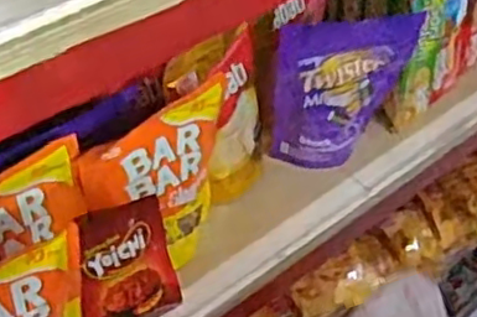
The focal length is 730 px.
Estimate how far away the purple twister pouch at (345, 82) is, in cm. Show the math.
Edges: (274, 47), (416, 47)
True size ≈ 15.9 cm
Size in pixels = 416 − 274 = 142 px
Depth = focal length × true size ÷ size in pixels = 730 × 15.9 ÷ 142 = 81.7 cm
